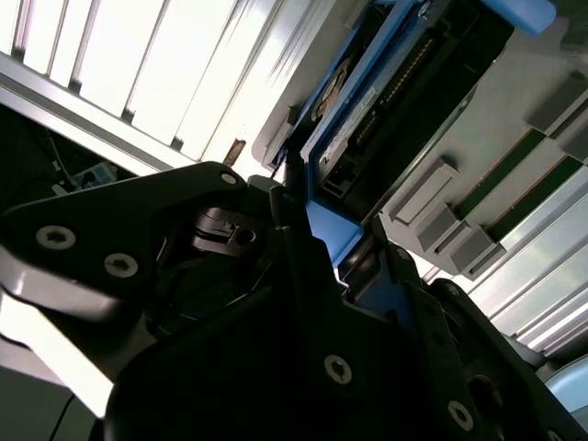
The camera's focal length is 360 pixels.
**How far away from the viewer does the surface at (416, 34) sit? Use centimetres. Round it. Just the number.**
11

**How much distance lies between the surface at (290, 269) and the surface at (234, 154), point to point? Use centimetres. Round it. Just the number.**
21

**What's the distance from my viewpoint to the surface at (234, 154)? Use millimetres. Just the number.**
277

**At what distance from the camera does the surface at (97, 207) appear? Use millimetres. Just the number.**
77

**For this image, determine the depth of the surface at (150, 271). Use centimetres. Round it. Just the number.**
7

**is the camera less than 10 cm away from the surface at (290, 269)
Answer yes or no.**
yes

